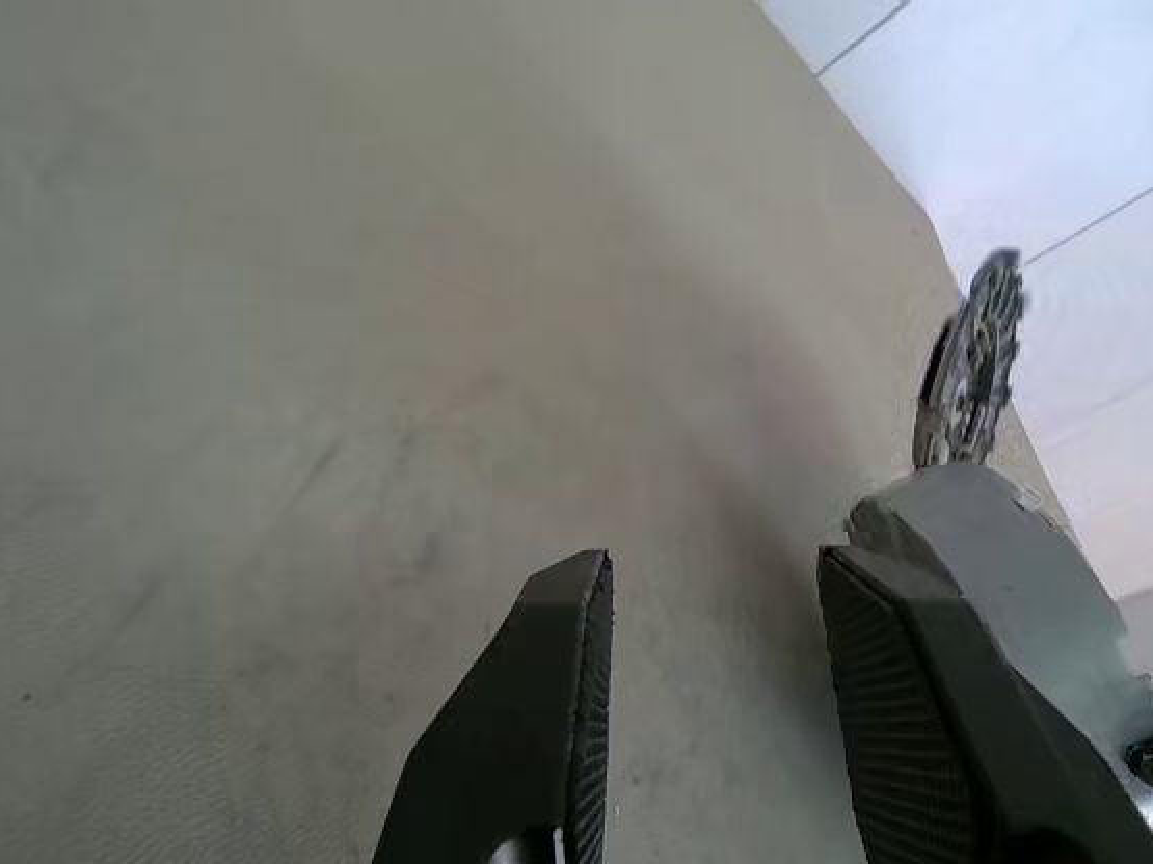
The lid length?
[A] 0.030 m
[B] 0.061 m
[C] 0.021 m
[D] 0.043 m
[B] 0.061 m
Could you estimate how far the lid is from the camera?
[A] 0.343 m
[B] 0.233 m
[B] 0.233 m
